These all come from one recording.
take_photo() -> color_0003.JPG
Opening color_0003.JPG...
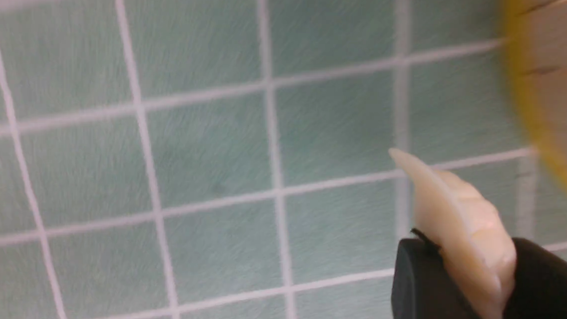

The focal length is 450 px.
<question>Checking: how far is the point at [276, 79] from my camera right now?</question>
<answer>About 16.0 centimeters</answer>
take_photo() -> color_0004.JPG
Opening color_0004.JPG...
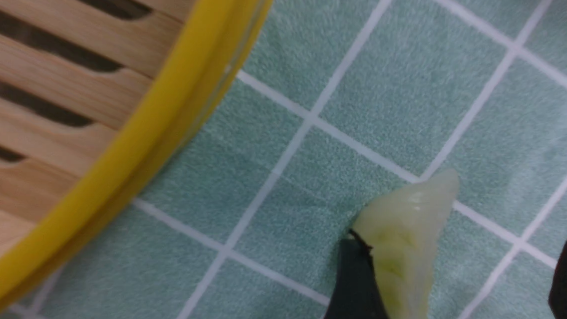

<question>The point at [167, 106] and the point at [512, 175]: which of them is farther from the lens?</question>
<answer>The point at [512, 175]</answer>
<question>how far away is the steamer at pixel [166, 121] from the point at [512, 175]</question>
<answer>About 12.1 centimeters</answer>
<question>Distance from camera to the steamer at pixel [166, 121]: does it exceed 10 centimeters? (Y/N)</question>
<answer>N</answer>
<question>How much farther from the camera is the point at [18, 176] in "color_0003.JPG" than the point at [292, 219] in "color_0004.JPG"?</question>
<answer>2.5 centimeters</answer>
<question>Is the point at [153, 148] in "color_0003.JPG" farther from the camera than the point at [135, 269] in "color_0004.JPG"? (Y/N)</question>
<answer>Y</answer>
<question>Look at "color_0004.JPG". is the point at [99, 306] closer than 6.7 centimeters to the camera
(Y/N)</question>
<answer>N</answer>
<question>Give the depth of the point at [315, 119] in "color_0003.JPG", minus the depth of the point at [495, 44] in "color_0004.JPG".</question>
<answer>2.4 centimeters</answer>
